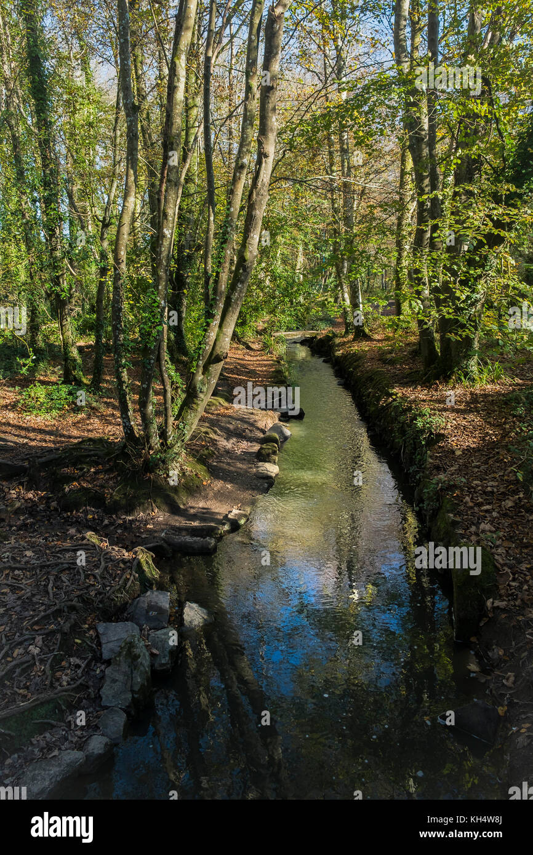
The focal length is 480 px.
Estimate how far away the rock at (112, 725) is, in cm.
465.2
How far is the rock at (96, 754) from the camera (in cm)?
438.7
